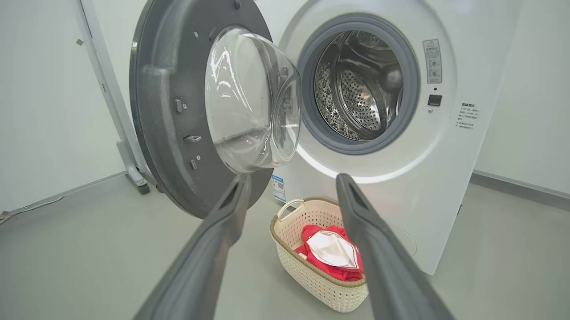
Tell me if the steel drum located at (361, 84) is nearer to the camera than 200 cm. Format: JSON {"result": true}
Now find how far pixel (57, 62) is from the steel drum located at (361, 84). Report lengths in cm. Format: JSON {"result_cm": 118}
How far do you reckon pixel (141, 69) is from pixel (93, 249)? Report lengths in cm. Format: JSON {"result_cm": 76}
What's the distance from my viewpoint to pixel (57, 62)? Report lengths in cm. Format: JSON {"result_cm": 81}
How far from pixel (87, 280) is pixel (477, 38)? Report lengths in cm. Format: JSON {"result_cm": 104}
Which is more close to camera, pixel (141, 69) or pixel (87, 280)? Format: JSON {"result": "pixel (141, 69)"}
